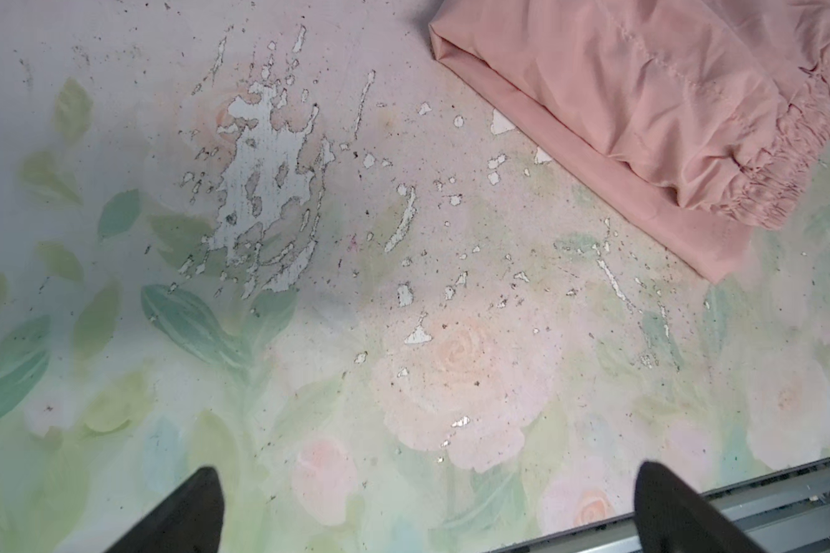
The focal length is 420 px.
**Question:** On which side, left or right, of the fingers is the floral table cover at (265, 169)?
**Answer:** left

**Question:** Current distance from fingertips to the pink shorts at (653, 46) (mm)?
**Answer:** 288

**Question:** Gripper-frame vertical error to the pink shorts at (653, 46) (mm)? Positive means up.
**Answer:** 69

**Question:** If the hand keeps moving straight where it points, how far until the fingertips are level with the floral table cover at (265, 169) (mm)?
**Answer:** 164

